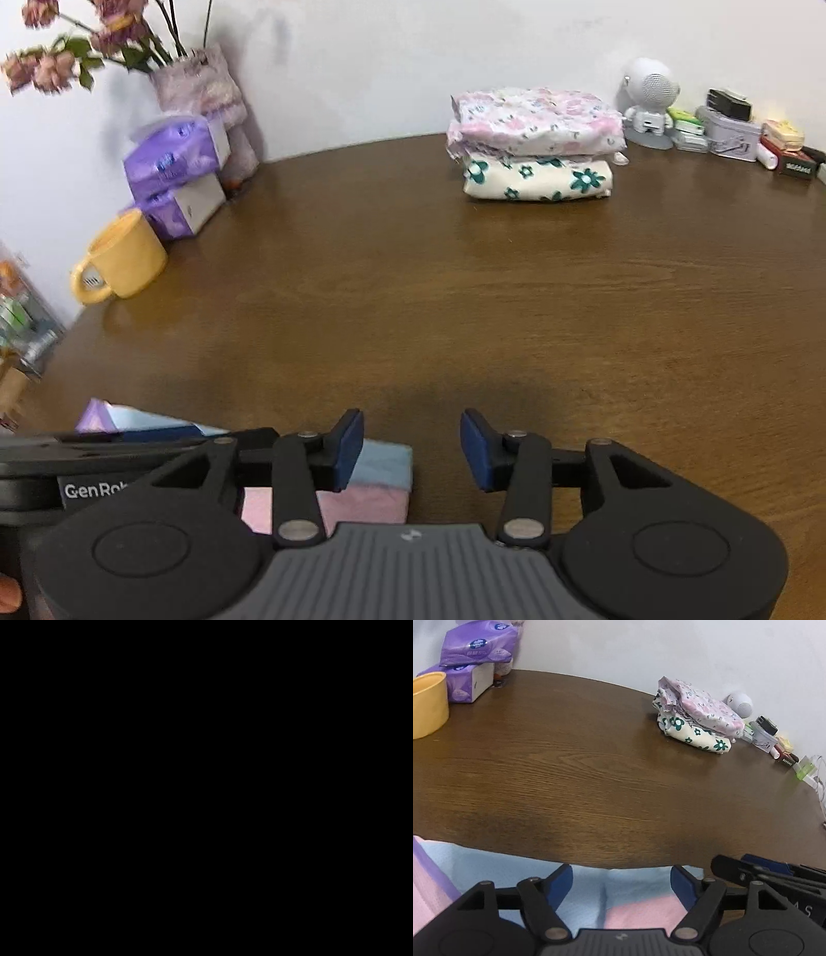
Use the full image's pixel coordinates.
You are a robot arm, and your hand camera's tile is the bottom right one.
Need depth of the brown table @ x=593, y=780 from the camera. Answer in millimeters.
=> 274
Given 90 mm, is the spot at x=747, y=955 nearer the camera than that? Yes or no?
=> yes
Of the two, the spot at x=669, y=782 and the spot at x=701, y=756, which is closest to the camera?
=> spot at x=669, y=782
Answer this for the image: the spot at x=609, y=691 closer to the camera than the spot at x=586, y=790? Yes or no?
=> no
